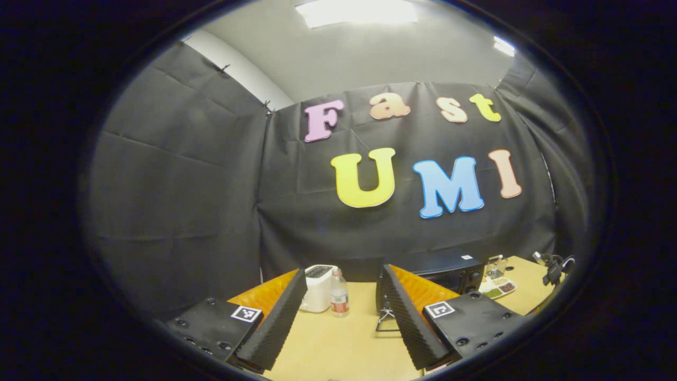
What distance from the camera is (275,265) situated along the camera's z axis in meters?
0.948

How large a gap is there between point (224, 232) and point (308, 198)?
0.531 m

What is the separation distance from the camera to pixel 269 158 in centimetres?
112.8

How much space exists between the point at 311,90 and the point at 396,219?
2.767 m

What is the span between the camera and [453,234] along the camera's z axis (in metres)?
0.677

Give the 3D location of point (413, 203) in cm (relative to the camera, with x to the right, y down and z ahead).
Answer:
(37.6, 5.5, 78.4)

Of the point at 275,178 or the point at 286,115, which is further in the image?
the point at 286,115

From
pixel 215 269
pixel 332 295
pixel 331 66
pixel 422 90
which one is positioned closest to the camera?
pixel 332 295

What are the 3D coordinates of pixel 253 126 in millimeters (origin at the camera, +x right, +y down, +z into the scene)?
(-647, -589, 1080)

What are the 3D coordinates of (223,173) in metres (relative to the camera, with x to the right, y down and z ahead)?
(-0.650, -0.134, 0.793)

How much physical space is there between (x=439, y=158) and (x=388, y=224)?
0.492 meters

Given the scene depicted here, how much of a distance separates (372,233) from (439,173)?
49.9 centimetres

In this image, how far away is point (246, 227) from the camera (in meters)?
0.885

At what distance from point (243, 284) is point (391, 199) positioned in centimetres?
98.6

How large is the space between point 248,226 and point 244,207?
0.425ft

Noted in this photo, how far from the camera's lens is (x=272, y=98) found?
80.36 inches

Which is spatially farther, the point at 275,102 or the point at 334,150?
the point at 275,102

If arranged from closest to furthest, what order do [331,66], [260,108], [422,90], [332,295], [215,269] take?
[332,295], [215,269], [422,90], [260,108], [331,66]

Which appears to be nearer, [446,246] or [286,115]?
[446,246]

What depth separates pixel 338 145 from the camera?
100.5 centimetres

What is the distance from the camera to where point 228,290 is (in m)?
0.612

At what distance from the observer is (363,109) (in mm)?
1011

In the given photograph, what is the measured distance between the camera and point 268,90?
6.416ft
